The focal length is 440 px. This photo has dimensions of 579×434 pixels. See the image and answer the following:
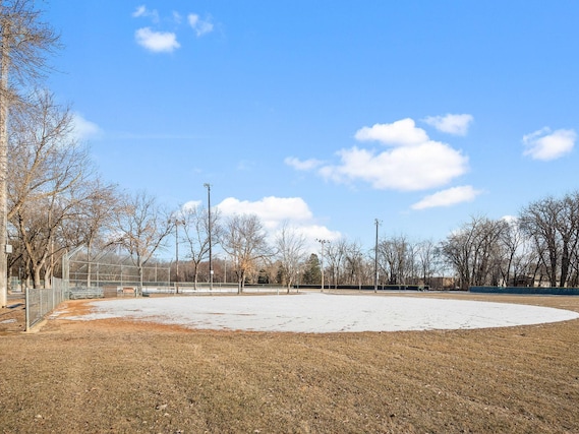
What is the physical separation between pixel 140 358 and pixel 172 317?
361 inches

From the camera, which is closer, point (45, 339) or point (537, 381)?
point (537, 381)

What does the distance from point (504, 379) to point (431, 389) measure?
4.43 ft

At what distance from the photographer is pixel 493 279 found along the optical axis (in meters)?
78.0

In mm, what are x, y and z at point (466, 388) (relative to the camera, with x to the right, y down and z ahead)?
(2296, 2230, 5627)

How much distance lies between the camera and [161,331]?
11.7m

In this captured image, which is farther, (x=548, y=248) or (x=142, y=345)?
(x=548, y=248)

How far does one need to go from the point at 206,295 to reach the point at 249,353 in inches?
1296

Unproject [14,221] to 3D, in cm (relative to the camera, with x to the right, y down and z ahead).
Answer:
(-1805, 27, 2891)

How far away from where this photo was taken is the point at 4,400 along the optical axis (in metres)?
4.89

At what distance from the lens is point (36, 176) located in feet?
77.7

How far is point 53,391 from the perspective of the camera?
5.28 m

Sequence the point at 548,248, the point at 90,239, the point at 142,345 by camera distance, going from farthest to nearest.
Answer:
the point at 548,248 → the point at 90,239 → the point at 142,345

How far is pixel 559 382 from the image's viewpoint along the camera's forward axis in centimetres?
606

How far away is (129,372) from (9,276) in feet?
171

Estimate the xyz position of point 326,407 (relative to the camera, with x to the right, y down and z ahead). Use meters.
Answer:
(0.41, 2.11, 4.83)

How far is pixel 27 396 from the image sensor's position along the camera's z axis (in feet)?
16.5

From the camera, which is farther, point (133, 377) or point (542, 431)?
point (133, 377)

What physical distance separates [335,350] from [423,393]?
3.25 meters

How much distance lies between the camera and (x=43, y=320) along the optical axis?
47.5 feet

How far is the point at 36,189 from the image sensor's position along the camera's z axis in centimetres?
2492

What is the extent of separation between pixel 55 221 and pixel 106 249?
11486 mm

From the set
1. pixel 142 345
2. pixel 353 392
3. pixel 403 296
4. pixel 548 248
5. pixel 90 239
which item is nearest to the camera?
pixel 353 392
